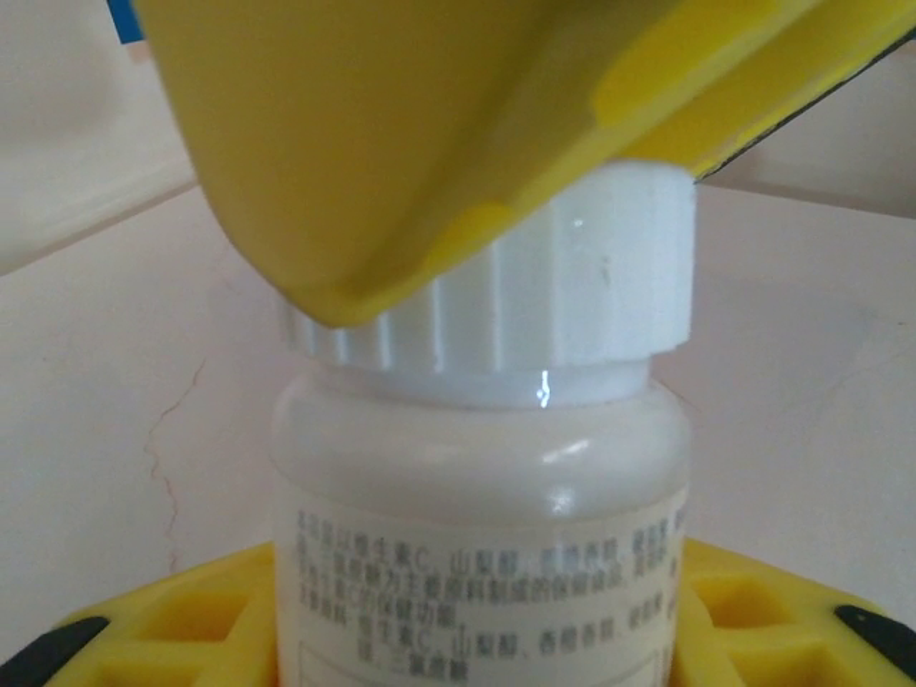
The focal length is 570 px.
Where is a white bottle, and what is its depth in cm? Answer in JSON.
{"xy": [481, 447], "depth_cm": 4.8}
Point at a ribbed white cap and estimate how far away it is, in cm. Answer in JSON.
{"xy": [587, 285], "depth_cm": 4.9}
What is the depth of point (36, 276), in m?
0.415
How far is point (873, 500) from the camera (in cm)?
25.3
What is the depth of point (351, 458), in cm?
5.1
